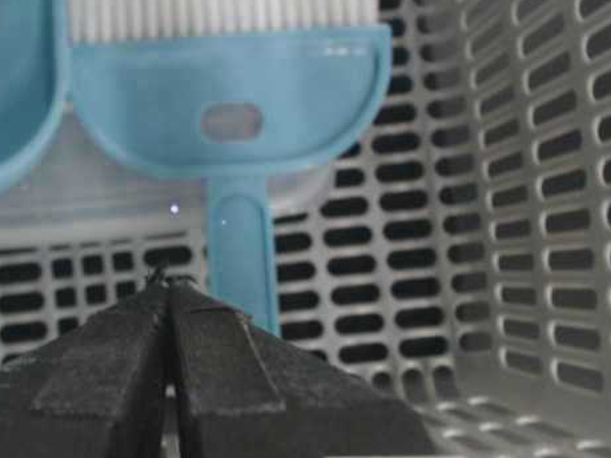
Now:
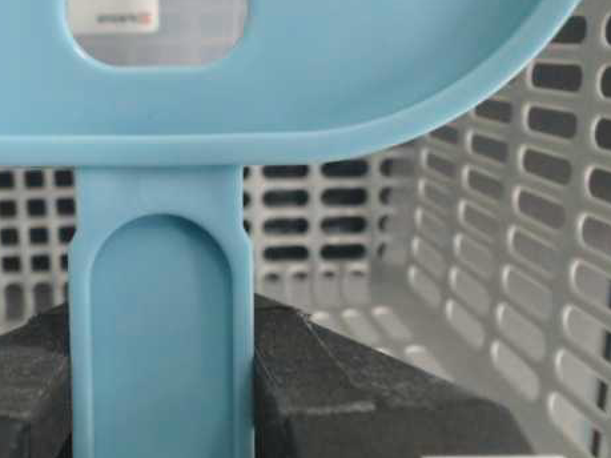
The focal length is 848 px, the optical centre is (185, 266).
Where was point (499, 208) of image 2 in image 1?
[594, 241]
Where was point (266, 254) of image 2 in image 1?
[344, 356]
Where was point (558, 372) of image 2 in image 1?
out of view
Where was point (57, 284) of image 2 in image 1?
hidden
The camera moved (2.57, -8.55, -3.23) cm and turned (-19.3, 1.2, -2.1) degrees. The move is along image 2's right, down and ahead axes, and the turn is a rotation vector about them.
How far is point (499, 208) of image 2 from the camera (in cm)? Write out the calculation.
In image 1: (594, 241)
Lens distortion: small
Without the rotation = (594, 241) rotated by (19.3, -1.2, 2.1) degrees = (605, -41)
Parallax in y = -41 − 208 = -249 px
Pixels from centre = -41 − 266 = -307 px
Depth = (focal length × move down − pixels from centre × move ahead) ÷ parallax = (848 × (-8.55) − (-307) × (-3.23)) ÷ (-249) = (-7250.4 − 991.61) ÷ (-249) = -8242.01 ÷ (-249) = 33.1 cm
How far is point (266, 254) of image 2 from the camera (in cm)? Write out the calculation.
In image 1: (344, 356)
Lens distortion: small
Without the rotation = (344, 356) rotated by (19.3, -1.2, 2.1) degrees = (330, 72)
Parallax in y = 72 − 254 = -182 px
Pixels from centre = 72 − 266 = -194 px
Depth = (focal length × move down − pixels from centre × move ahead) ÷ parallax = (848 × (-8.55) − (-194) × (-3.23)) ÷ (-182) = (-7250.4 − 626.62) ÷ (-182) = -7877.02 ÷ (-182) = 43.3 cm
